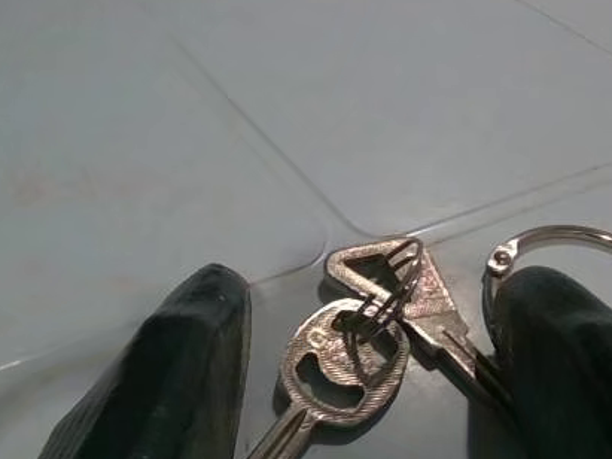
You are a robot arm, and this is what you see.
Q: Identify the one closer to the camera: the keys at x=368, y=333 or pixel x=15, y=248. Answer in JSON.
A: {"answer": "keys at x=368, y=333"}
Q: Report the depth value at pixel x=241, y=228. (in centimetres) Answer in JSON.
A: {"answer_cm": 13.6}
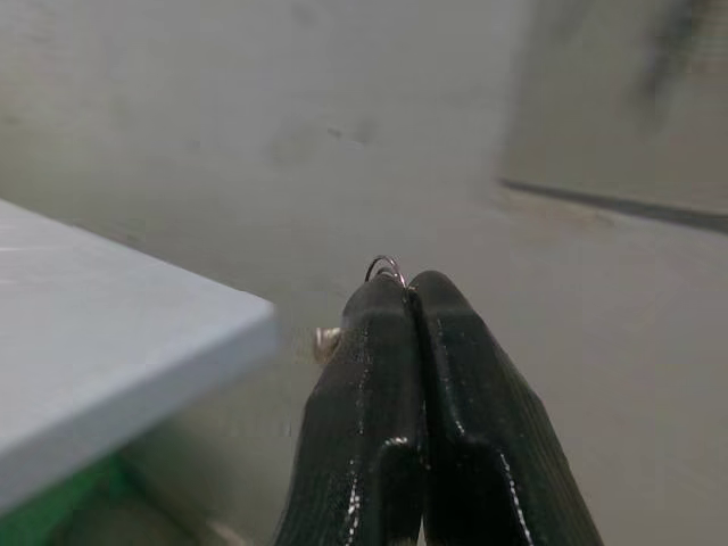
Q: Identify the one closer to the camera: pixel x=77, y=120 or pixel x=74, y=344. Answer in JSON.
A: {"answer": "pixel x=74, y=344"}
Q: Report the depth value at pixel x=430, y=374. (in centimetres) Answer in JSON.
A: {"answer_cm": 6.6}
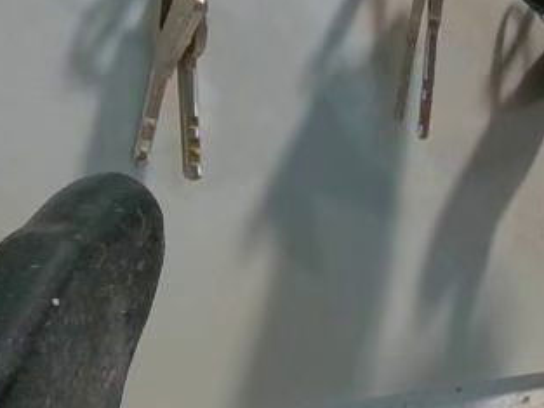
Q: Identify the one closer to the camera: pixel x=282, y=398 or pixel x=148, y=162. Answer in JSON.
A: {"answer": "pixel x=148, y=162"}
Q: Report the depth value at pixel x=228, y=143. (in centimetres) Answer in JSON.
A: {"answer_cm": 20.2}
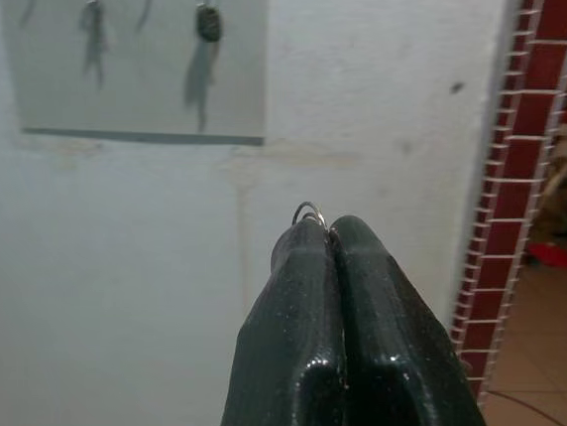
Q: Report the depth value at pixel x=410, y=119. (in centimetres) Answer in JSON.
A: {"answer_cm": 48.5}
